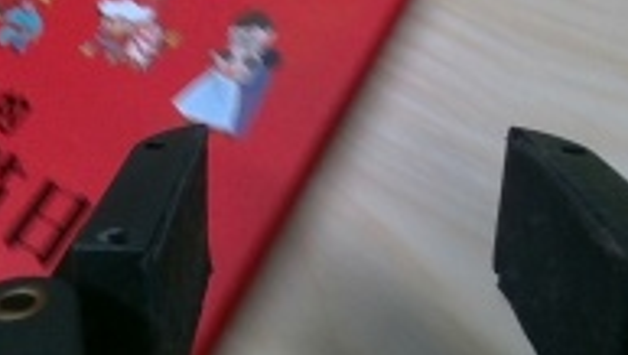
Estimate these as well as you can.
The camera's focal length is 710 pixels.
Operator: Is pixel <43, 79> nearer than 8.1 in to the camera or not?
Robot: Yes
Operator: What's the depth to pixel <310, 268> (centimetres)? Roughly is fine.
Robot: ~14 cm
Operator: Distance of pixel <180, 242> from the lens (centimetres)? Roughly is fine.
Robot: ~8 cm
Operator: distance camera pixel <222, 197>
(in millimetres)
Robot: ~137 mm
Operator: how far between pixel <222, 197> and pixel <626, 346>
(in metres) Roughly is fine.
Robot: ~0.08 m
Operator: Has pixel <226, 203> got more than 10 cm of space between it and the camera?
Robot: Yes
